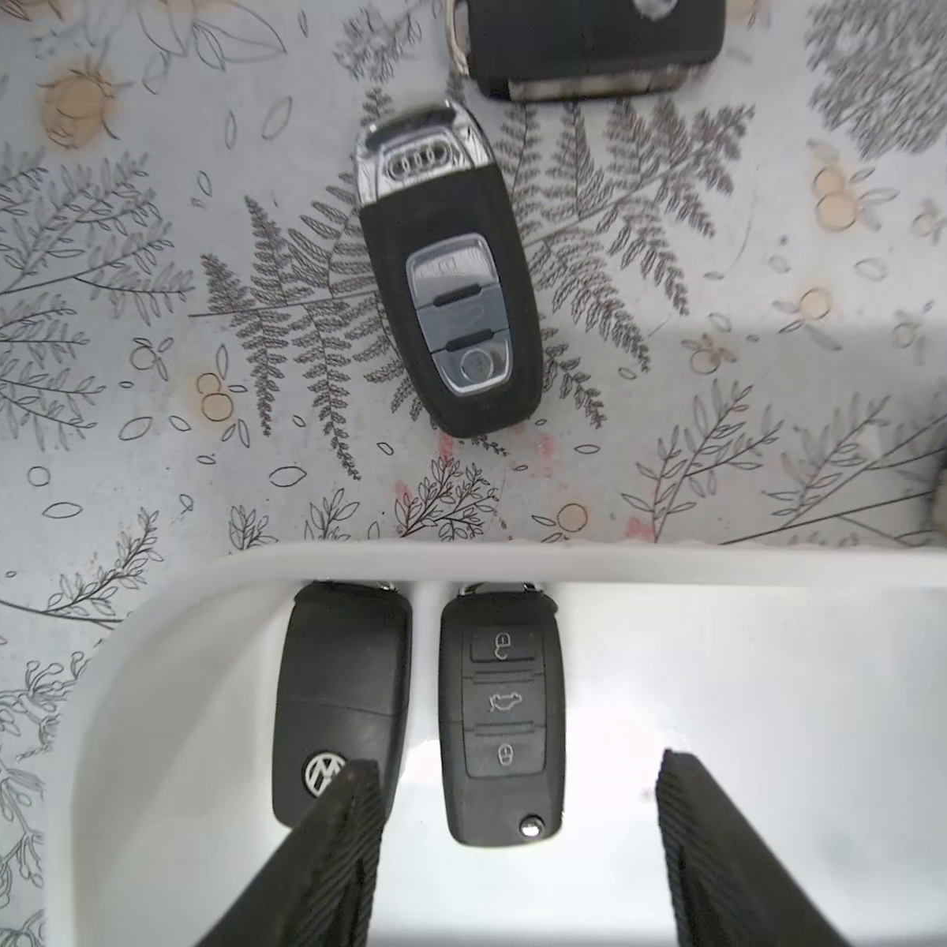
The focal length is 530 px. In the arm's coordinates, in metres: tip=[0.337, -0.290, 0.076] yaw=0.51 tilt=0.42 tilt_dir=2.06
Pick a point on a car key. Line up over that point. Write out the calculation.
Car key: at (501, 705)
Spot straight below the gripper: (510, 675)
Offset right in the image ~ -0.002 m
Offset up in the image ~ -0.007 m
Image right, in the arm's axes = (cos(yaw), sin(yaw)) = (cos(0.51), sin(0.51)) = (0.873, 0.488)
Image up, in the arm's axes = (-sin(yaw), cos(yaw)) = (-0.488, 0.873)
Move = offset right * image right + offset up * image up = -0.002 * (0.873, 0.488) + (-0.007) * (-0.488, 0.873) = (0.002, -0.007) m
Goal = tip + move = (0.337, -0.290) + (0.002, -0.007) = (0.339, -0.297) m
Distance to move = sqrt(0.002**2 + (-0.007)**2) = 0.007 m
Lined up already (within 0.02 m)? 0.007 < 0.02, so yes
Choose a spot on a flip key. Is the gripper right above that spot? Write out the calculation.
Flip key: at (589, 41)
Spot straight below the gripper: (510, 675)
Offset right in the image ~ 0.020 m
Offset up in the image ~ 0.149 m
Image right, in the arm's axes = (cos(yaw), sin(yaw)) = (cos(0.51), sin(0.51)) = (0.873, 0.488)
Image up, in the arm's axes = (-sin(yaw), cos(yaw)) = (-0.488, 0.873)
Move = offset right * image right + offset up * image up = 0.020 * (0.873, 0.488) + 0.149 * (-0.488, 0.873) = (-0.055, 0.140) m
Goal = tip + move = (0.337, -0.290) + (-0.055, 0.140) = (0.282, -0.150) m
Distance to move = sqrt((-0.055)**2 + 0.140**2) = 0.150 m
Lined up (within 0.02 m)? 0.150 >= 0.02, so no
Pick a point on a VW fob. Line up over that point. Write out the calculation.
VW fob: at (338, 698)
Spot straight below the gripper: (510, 675)
Offset right in the image ~ -0.045 m
Offset up in the image ~ -0.006 m
Image right, in the arm's axes = (cos(yaw), sin(yaw)) = (cos(0.51), sin(0.51)) = (0.873, 0.488)
Image up, in the arm's axes = (-sin(yaw), cos(yaw)) = (-0.488, 0.873)
Move = offset right * image right + offset up * image up = -0.045 * (0.873, 0.488) + (-0.006) * (-0.488, 0.873) = (-0.036, -0.027) m
Goal = tip + move = (0.337, -0.290) + (-0.036, -0.027) = (0.301, -0.317) m
Distance to move = sqrt((-0.036)**2 + (-0.027)**2) = 0.045 m
Lined up already (within 0.02 m)? 0.045 >= 0.02, so no
